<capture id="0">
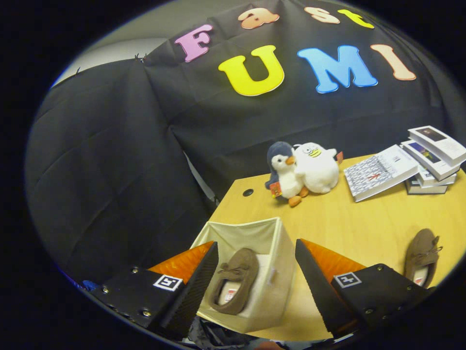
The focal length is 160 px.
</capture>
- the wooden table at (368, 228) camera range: 281 mm.
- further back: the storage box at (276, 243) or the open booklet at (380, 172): The open booklet.
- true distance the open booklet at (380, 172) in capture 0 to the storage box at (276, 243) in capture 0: 421 mm.
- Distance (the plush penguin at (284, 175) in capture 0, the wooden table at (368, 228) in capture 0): 330 mm.
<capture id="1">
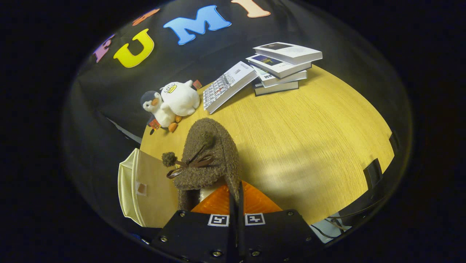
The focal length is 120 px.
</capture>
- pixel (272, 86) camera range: 361 mm.
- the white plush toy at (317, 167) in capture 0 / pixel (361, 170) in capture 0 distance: 174 mm.
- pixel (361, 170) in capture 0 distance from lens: 421 mm.
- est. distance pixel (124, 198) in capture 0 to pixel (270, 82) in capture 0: 1007 mm.
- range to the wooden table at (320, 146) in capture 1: 242 mm.
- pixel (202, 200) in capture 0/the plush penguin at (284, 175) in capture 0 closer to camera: The plush penguin at (284, 175) in capture 0.
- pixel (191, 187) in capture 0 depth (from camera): 1069 mm.
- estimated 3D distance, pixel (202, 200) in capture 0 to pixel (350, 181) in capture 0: 944 mm.
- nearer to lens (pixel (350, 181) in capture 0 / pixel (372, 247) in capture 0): Pixel (372, 247) in capture 0.
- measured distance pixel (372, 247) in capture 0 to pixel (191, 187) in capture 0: 1046 mm.
